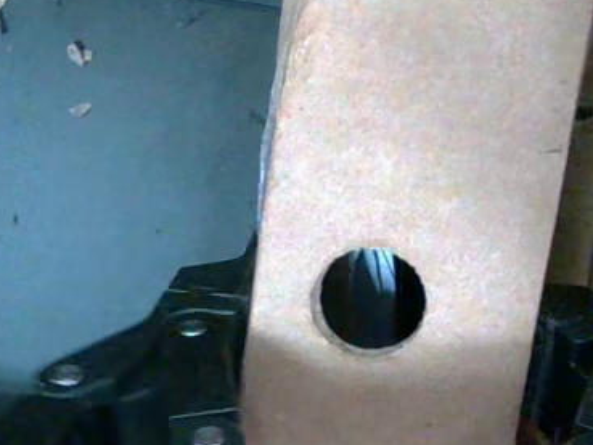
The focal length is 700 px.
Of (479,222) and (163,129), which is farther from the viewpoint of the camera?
(163,129)

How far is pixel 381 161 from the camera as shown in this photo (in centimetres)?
12.2

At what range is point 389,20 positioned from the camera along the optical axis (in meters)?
0.120

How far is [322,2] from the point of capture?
12.0cm

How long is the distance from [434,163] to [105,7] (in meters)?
0.158

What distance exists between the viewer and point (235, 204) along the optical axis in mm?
248

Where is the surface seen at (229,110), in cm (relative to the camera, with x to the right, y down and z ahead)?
(-2.3, -3.9, 24.3)

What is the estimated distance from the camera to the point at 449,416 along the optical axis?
0.412 feet

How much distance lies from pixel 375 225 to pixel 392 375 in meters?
0.027

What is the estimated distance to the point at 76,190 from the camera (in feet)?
0.808

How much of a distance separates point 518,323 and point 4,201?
0.189 m

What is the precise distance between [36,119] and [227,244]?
78 millimetres

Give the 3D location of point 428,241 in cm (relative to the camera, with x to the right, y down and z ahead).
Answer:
(2.3, 0.3, 12.3)

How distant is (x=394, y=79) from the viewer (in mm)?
120

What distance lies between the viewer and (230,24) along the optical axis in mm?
238

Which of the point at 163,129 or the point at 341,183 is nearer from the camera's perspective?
the point at 341,183

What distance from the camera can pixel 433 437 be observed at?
12.6 cm

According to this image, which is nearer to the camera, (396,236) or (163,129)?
(396,236)

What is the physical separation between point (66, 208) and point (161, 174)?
35 millimetres

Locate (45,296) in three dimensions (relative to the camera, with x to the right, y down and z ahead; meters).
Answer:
(-0.089, 0.027, 0.252)

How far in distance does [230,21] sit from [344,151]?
0.434 feet
